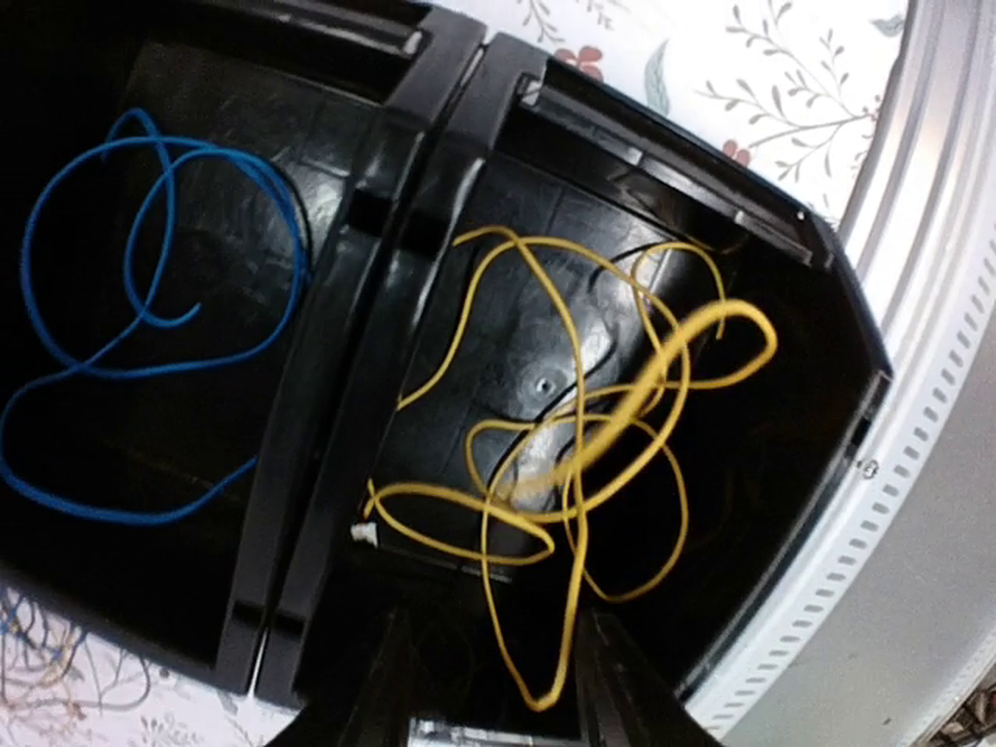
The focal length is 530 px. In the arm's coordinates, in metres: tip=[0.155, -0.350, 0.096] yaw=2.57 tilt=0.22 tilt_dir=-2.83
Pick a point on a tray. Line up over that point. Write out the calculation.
Tray: at (329, 389)
Going straight down, the gripper lands at: (458, 448)
Offset right in the image ≈ -0.027 m
Offset up in the image ≈ 0.048 m
Image right, in the arm's axes = (cos(yaw), sin(yaw)) = (cos(2.57), sin(2.57)) = (-0.841, 0.541)
Image up, in the arm's axes = (-sin(yaw), cos(yaw)) = (-0.541, -0.841)
Move = offset right × image right + offset up × image up = -0.027 × (-0.841, 0.541) + 0.048 × (-0.541, -0.841) = (-0.003, -0.055) m
Goal = tip + move = (0.155, -0.350) + (-0.003, -0.055) = (0.152, -0.405) m
Length of the move = √((-0.003)² + (-0.055)²) = 0.055 m
Already lined up (within 0.02 m)? 0.055 ≥ 0.02, so no
